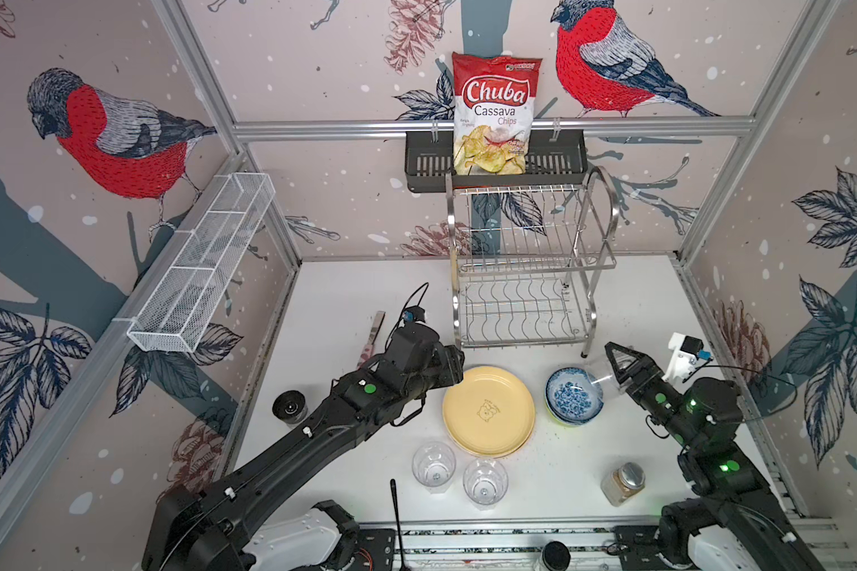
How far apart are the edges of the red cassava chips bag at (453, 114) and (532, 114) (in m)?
0.165
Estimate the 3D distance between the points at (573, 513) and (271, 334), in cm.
87.2
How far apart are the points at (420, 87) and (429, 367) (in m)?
0.627
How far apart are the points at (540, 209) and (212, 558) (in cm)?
101.2
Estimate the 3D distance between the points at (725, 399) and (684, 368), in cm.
12.1
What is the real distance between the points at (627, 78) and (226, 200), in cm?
91.7
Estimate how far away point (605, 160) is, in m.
1.041
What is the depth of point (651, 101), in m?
0.937
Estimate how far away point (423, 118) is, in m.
0.970
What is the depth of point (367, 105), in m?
0.927
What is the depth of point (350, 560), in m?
0.720
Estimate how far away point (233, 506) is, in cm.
42.1
